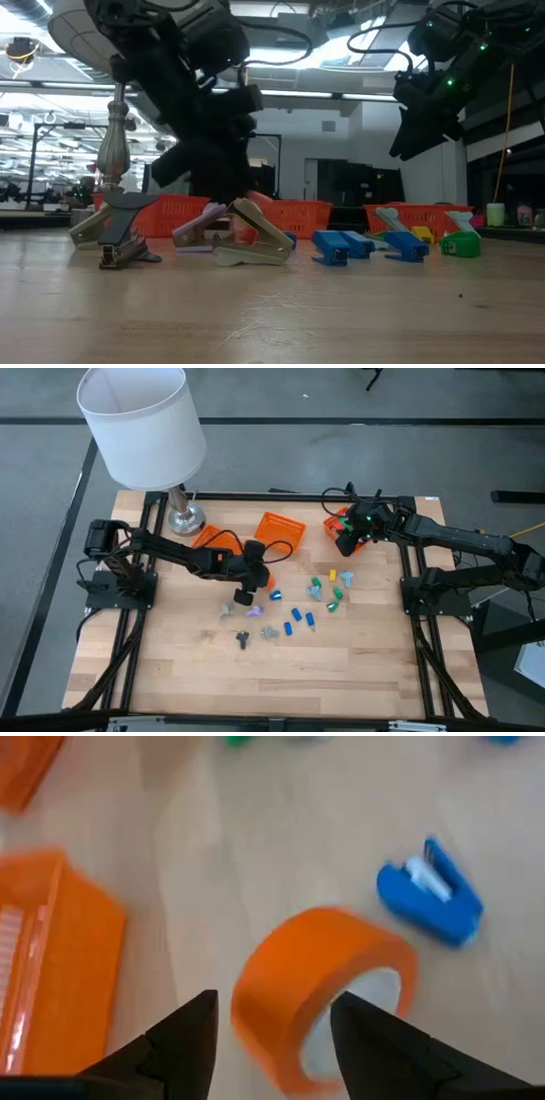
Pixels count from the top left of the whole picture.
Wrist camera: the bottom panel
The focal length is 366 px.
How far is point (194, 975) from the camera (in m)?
0.186
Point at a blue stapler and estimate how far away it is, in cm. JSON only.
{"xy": [429, 905], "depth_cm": 12.8}
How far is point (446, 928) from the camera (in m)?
0.124
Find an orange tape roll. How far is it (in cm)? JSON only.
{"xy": [320, 995], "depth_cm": 10.1}
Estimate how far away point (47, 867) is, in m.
0.176
